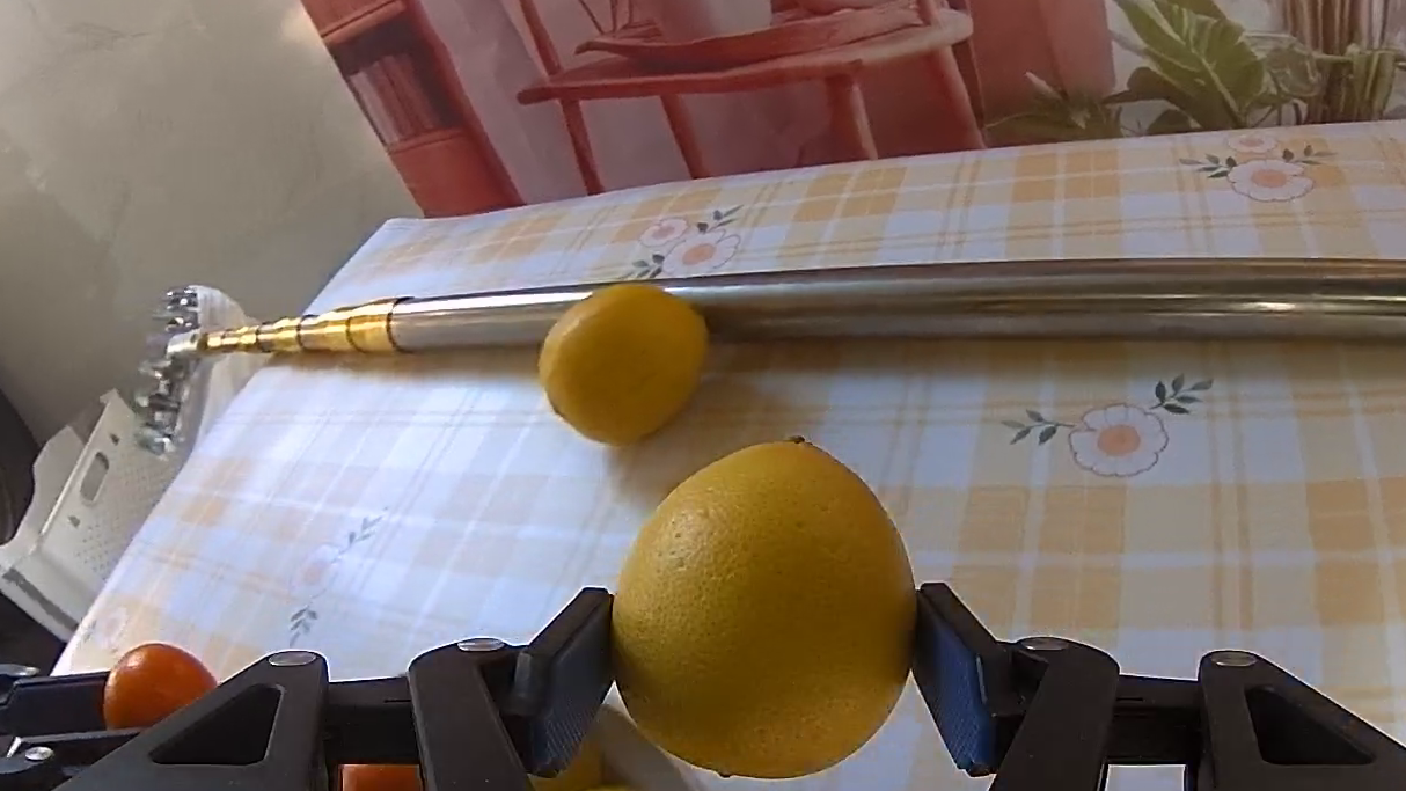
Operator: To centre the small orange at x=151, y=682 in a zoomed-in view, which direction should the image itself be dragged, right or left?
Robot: right
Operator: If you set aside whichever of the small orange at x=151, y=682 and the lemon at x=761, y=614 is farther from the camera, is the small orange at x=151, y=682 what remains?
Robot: no
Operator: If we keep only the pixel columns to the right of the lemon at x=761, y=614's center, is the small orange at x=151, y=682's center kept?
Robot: no
